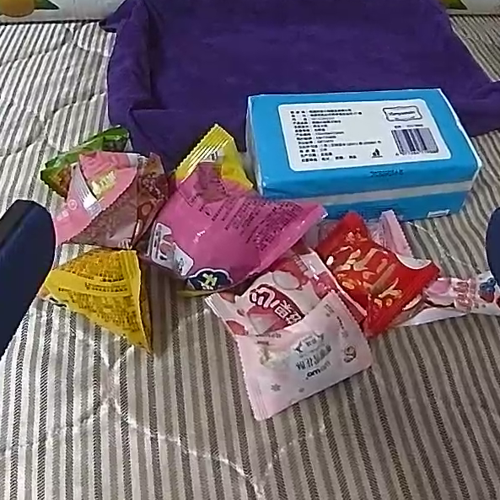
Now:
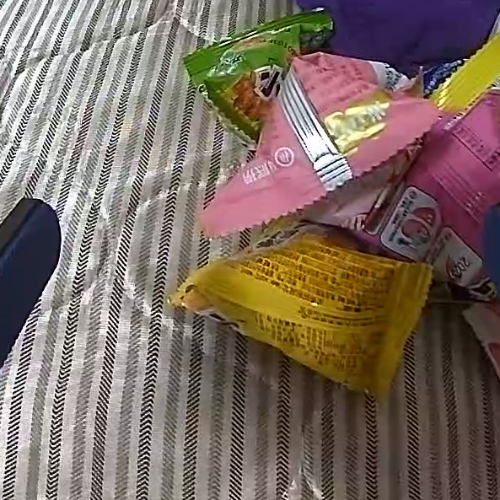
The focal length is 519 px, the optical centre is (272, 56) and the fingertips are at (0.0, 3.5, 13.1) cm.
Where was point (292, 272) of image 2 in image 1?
[81, 265]
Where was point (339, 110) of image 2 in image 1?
[96, 180]
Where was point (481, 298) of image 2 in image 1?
[207, 287]
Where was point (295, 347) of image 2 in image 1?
[91, 312]
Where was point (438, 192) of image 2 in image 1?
[170, 224]
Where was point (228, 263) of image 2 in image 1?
[53, 265]
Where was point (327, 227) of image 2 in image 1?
[109, 247]
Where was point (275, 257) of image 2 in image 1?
[77, 260]
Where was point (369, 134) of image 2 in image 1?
[107, 191]
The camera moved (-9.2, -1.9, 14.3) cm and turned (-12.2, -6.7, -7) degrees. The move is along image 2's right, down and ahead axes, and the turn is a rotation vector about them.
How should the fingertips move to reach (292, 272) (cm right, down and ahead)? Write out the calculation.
In image 1: (81, 265)
Lens distortion: too large to triangulate
Depth by eye: about 14.8 cm
Right of the camera: about 0.6 cm
Down from the camera: about 6.5 cm
Offset = (right, down, depth) - fingertips = (0.6, 6.5, 14.8) - (0.0, 3.5, 13.1) = (0.6, 3.0, 1.7) cm
Between the fingers? no
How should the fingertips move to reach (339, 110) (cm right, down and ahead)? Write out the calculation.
In image 1: (96, 180)
Lens distortion: too large to triangulate
Depth by eye: about 15.6 cm
Right of the camera = (x - centre x) * depth / focal length = (339 - 272) * 15.6 / 519 = 2.0 cm
Down from the camera = (y - centre y) * depth / focal length = (110 - 56) * 15.6 / 519 = 1.6 cm
Offset = (right, down, depth) - fingertips = (2.0, 1.6, 15.6) - (0.0, 3.5, 13.1) = (2.0, -1.9, 2.5) cm
Between the fingers? no
